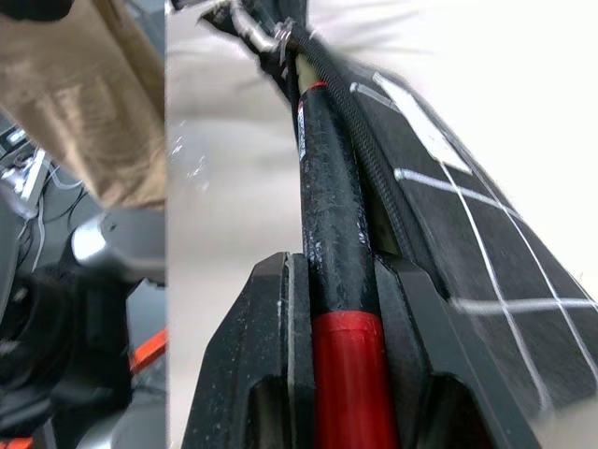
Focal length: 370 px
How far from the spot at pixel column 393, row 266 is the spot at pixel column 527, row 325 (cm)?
5.8 cm
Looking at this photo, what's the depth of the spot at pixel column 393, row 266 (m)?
0.078 m
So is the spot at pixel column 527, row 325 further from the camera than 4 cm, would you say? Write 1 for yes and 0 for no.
1
